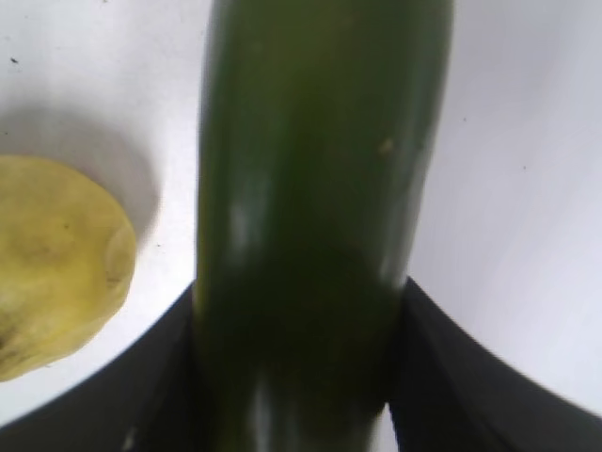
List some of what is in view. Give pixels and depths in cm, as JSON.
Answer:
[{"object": "pear", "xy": [56, 265], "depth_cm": 13.3}, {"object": "cucumber", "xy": [320, 217], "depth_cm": 7.3}]

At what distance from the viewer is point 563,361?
0.230 meters

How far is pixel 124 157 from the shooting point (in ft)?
0.567

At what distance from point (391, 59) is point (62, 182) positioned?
11.7 cm

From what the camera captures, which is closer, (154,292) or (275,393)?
(275,393)

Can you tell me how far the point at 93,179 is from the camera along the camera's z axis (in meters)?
0.176

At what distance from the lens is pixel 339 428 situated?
9.0 cm

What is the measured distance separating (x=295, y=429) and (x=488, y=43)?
142 mm

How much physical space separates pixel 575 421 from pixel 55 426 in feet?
0.224

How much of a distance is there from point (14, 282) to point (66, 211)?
24 millimetres

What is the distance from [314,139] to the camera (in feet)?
0.225

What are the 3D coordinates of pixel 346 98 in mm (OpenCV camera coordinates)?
(6, -16, 68)

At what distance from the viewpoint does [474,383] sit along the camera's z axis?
0.237 ft

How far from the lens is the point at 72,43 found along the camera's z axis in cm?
15.5

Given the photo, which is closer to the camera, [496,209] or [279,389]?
[279,389]

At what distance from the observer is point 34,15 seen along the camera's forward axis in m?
0.151

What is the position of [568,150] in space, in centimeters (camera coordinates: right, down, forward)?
(10.4, -2.3, 18.3)

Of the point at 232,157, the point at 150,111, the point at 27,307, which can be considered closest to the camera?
the point at 232,157
